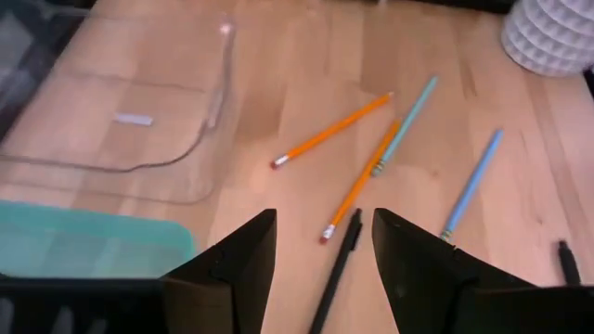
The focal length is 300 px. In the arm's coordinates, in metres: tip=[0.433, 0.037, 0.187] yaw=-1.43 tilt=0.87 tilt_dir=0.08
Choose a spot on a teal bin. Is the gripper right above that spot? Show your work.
Teal bin: at (60, 242)
Spot straight below the gripper: (298, 293)
Gap right in the image ≈ -0.221 m
Gap up in the image ≈ 0.041 m
Image right, in the arm's axes = (cos(yaw), sin(yaw)) = (cos(-1.43), sin(-1.43)) = (0.140, -0.990)
Image up, in the arm's axes = (-sin(yaw), cos(yaw)) = (0.990, 0.140)
Move = gap right × image right + gap up × image up = -0.221 × (0.140, -0.990) + 0.041 × (0.990, 0.140) = (0.010, 0.225) m
Target = tip + move = (0.433, 0.037) + (0.010, 0.225) = (0.443, 0.262) m
Length of the move = √(0.010² + 0.225²) = 0.225 m
Lined up (within 0.02 m)? 0.225 ≥ 0.02, so no
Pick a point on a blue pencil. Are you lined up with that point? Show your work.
Blue pencil: at (465, 199)
Spot straight below the gripper: (298, 293)
Gap right in the image ≈ 0.180 m
Gap up in the image ≈ 0.095 m
Image right, in the arm's axes = (cos(yaw), sin(yaw)) = (cos(-1.43), sin(-1.43)) = (0.140, -0.990)
Image up, in the arm's axes = (-sin(yaw), cos(yaw)) = (0.990, 0.140)
Move = gap right × image right + gap up × image up = 0.180 × (0.140, -0.990) + 0.095 × (0.990, 0.140) = (0.119, -0.165) m
Target = tip + move = (0.433, 0.037) + (0.119, -0.165) = (0.552, -0.128) m
Length of the move = √(0.119² + (-0.165)²) = 0.203 m
Lined up (within 0.02 m)? 0.203 ≥ 0.02, so no
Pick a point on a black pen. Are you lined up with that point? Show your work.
Black pen: at (354, 230)
Spot straight below the gripper: (298, 293)
Gap right in the image ≈ 0.054 m
Gap up in the image ≈ 0.058 m
Image right, in the arm's axes = (cos(yaw), sin(yaw)) = (cos(-1.43), sin(-1.43)) = (0.140, -0.990)
Image up, in the arm's axes = (-sin(yaw), cos(yaw)) = (0.990, 0.140)
Move = gap right × image right + gap up × image up = 0.054 × (0.140, -0.990) + 0.058 × (0.990, 0.140) = (0.065, -0.045) m
Target = tip + move = (0.433, 0.037) + (0.065, -0.045) = (0.498, -0.008) m
Length of the move = √(0.065² + (-0.045)²) = 0.079 m
Lined up (within 0.02 m)? 0.079 ≥ 0.02, so no
